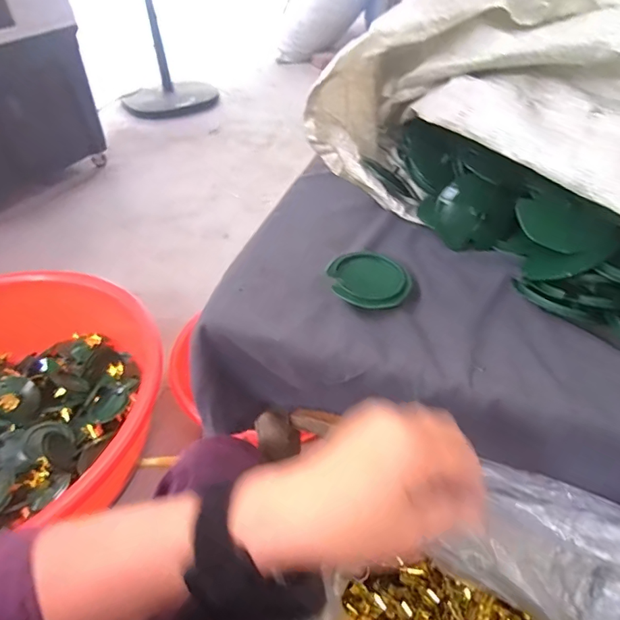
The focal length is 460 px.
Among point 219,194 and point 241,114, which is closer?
point 219,194

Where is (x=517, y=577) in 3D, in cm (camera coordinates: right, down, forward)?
(16.3, 21.0, 35.7)

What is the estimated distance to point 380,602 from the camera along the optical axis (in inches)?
18.41

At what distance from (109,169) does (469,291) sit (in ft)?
4.75

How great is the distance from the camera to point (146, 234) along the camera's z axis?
1.29 meters

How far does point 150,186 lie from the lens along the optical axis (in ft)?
4.68

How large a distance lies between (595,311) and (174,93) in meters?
2.04

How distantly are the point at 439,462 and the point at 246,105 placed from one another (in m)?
2.03

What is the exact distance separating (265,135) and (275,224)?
1433mm

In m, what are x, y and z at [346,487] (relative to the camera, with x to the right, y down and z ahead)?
(0.019, 0.090, 0.231)

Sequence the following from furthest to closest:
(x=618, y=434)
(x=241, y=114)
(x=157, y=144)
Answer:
1. (x=241, y=114)
2. (x=157, y=144)
3. (x=618, y=434)

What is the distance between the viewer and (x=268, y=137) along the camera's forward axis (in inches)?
69.68

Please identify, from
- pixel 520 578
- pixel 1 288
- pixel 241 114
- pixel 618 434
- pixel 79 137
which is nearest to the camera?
pixel 618 434

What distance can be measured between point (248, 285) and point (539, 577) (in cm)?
33.9

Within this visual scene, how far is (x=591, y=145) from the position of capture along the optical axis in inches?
12.19

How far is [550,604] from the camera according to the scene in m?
0.35

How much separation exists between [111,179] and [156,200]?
8.11 inches

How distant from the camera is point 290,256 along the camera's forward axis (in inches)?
17.51

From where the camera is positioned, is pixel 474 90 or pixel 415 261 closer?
pixel 474 90

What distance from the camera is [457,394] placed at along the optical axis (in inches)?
13.53

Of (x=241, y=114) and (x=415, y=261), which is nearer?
(x=415, y=261)

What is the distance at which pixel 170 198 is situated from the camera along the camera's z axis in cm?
139.3

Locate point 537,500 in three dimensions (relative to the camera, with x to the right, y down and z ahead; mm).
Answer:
(174, 145, 349)
